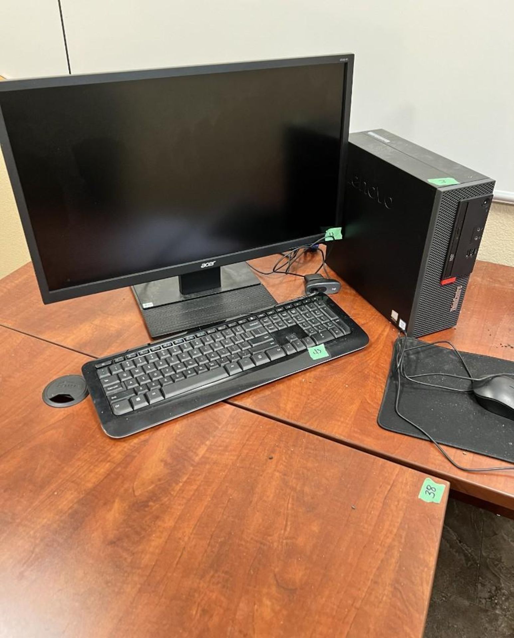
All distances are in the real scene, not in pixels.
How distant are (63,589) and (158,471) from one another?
19 cm

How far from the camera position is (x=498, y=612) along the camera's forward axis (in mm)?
1313

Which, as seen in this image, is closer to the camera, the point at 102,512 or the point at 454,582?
the point at 102,512

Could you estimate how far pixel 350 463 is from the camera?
2.44ft

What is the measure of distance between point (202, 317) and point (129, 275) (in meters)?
0.17

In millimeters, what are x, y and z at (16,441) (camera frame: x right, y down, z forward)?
(-367, 187, 771)

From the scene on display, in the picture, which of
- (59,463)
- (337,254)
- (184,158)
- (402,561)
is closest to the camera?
(402,561)

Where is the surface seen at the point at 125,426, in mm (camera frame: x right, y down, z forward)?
(-203, 166, 778)

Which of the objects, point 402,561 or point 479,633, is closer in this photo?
point 402,561

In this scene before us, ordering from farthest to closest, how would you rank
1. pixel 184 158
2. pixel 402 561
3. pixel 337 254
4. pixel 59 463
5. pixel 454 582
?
pixel 454 582 > pixel 337 254 > pixel 184 158 > pixel 59 463 > pixel 402 561

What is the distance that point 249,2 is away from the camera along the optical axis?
124cm

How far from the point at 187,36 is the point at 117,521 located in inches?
47.7

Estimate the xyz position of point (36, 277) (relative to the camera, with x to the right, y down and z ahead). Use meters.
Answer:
(-0.37, -0.07, 0.86)

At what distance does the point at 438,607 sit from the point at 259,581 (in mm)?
971

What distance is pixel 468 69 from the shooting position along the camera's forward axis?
3.73 ft

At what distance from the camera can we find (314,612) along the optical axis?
579 mm

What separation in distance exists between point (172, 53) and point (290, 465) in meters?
1.16

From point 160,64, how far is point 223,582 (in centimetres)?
131

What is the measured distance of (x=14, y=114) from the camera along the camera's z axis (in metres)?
0.73

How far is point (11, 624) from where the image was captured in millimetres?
564

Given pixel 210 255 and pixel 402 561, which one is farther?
pixel 210 255

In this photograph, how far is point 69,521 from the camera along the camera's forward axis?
2.19 ft

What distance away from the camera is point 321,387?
2.87 ft
